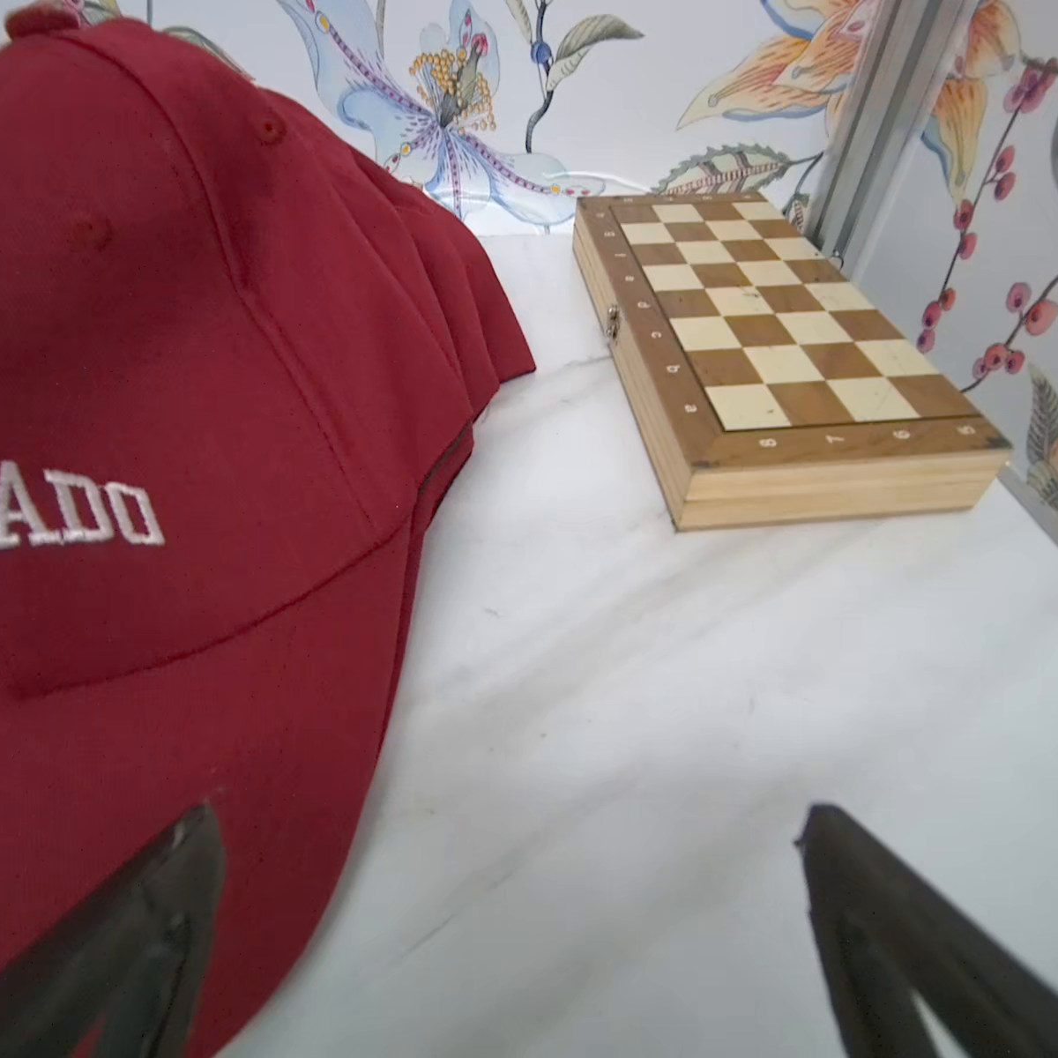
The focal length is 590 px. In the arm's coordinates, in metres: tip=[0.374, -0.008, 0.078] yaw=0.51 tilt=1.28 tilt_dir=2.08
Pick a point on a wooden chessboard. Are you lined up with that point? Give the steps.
Wooden chessboard: at (796, 413)
Where the gripper would land if lowered vertically: (508, 953)
Gap right in the image: about 0.110 m
Gap up in the image: about 0.156 m
Image right, in the arm's axes = (cos(yaw), sin(yaw)) = (cos(0.51), sin(0.51)) = (0.873, 0.488)
Image up, in the arm's axes = (-sin(yaw), cos(yaw)) = (-0.488, 0.873)
Move = gap right * image right + gap up * image up = 0.110 * (0.873, 0.488) + 0.156 * (-0.488, 0.873) = (0.020, 0.190) m
New position = tip + move = (0.374, -0.008) + (0.020, 0.190) = (0.394, 0.182) m
Distance to move = sqrt(0.020^2 + 0.190^2) = 0.191 m
Lined up (within 0.02 m)? 0.191 >= 0.02, so no
